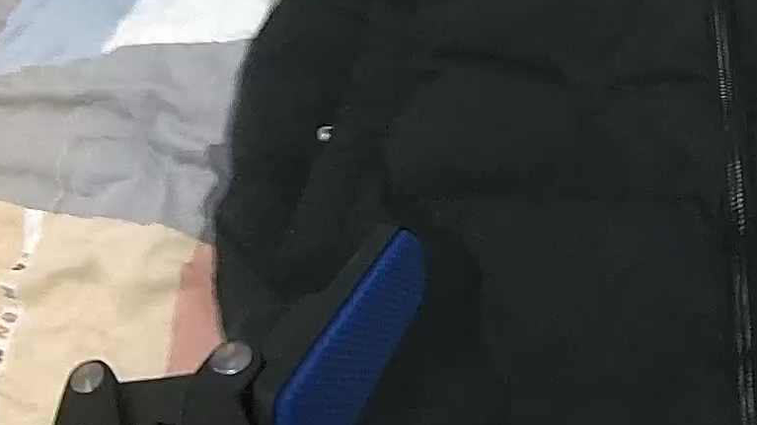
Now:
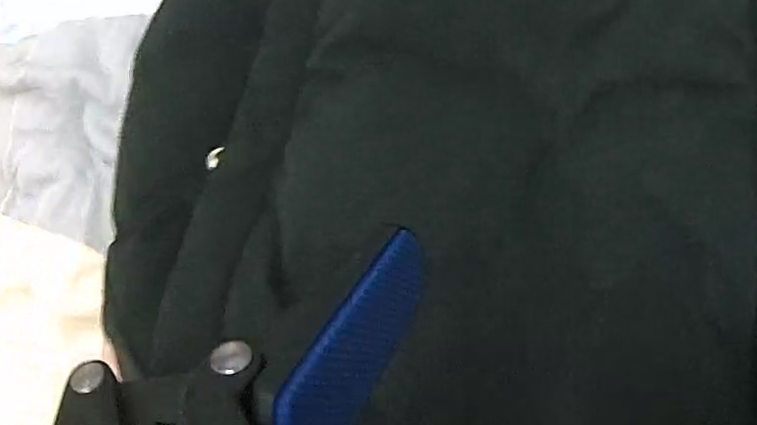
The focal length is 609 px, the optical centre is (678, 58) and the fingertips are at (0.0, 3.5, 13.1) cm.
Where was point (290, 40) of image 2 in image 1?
[386, 51]
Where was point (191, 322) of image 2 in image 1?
[308, 250]
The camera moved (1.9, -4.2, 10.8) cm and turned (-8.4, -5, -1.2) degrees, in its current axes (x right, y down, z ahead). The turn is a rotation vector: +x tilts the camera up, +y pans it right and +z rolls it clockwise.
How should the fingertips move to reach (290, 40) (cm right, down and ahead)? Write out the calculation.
In image 1: (386, 51)
Lens distortion: too large to triangulate
Depth by eye ≈ 19.5 cm
Right of the camera ≈ -14.6 cm
Down from the camera ≈ -0.6 cm
From the fingertips = (right, down, depth) - fingertips = (-14.6, -0.6, 19.5) - (0.0, 3.5, 13.1) = (-14.6, -4.1, 6.4) cm
Between the fingers? no
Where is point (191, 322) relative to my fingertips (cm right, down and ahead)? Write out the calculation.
In image 1: (308, 250)
Lens distortion: too large to triangulate
Depth by eye ≈ 14.1 cm
Right of the camera ≈ -16.4 cm
Down from the camera ≈ 8.9 cm
From the fingertips = (right, down, depth) - fingertips = (-16.4, 8.9, 14.1) - (0.0, 3.5, 13.1) = (-16.4, 5.4, 1.0) cm
Between the fingers? no
